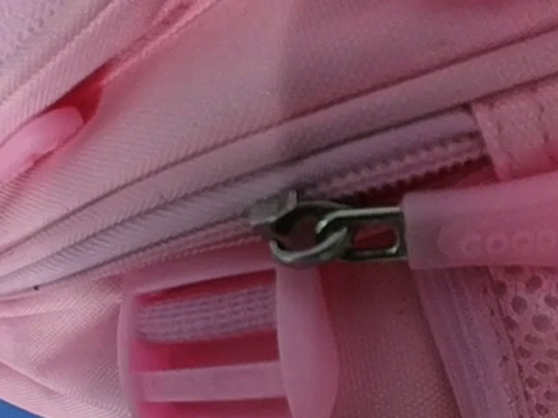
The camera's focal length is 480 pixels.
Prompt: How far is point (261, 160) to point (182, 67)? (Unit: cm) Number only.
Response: 2.3

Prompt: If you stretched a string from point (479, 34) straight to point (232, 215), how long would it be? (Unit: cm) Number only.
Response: 5.1

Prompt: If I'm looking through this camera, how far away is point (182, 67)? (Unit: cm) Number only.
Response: 8.2

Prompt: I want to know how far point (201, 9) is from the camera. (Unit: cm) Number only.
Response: 8.1

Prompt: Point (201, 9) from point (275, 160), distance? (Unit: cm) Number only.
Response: 3.1

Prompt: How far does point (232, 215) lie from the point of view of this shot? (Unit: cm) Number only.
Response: 8.1

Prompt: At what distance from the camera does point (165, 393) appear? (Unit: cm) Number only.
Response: 7.7

